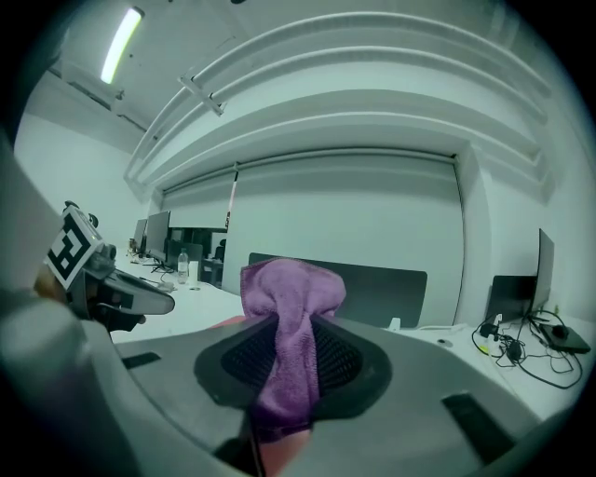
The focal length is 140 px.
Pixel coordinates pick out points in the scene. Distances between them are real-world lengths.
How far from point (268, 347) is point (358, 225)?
815 millimetres

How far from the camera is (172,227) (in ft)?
4.763

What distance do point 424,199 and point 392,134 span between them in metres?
0.443

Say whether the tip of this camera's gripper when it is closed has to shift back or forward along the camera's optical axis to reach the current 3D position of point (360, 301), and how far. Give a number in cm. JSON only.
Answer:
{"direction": "forward", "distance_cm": 39.8}

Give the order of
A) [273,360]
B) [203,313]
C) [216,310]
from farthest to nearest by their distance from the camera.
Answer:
[216,310], [203,313], [273,360]

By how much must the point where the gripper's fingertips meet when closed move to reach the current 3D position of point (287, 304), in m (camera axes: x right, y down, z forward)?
(-0.002, -0.004, 0.000)

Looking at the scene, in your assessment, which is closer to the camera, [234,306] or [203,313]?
[203,313]

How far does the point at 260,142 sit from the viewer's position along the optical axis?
0.871 meters

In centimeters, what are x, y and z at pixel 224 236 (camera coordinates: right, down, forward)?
(-65.4, -5.9, 117.6)

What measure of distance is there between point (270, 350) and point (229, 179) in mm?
1434

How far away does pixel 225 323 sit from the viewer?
42.3cm

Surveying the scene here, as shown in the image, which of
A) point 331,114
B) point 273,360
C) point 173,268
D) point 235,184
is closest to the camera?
point 273,360

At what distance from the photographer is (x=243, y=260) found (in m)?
1.030

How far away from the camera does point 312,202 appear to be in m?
0.899

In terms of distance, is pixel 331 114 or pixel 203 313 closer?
pixel 203 313

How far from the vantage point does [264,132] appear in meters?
0.840

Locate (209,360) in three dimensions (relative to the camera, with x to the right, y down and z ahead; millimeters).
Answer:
(-35, 47, 40)

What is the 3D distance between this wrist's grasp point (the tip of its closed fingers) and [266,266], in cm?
4.7

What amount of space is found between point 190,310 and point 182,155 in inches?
67.68

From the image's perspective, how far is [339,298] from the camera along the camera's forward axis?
0.125 meters

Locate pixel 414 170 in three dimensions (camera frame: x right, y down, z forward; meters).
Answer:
(0.753, -0.470, 0.693)

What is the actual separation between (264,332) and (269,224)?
0.939 metres

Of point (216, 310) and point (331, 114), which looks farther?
point (331, 114)

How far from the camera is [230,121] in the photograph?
0.848 m

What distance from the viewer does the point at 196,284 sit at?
2.451 ft

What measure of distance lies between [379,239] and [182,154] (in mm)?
2078

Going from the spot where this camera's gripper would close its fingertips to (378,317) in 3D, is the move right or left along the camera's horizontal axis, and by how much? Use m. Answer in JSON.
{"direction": "right", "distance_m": 0.326}
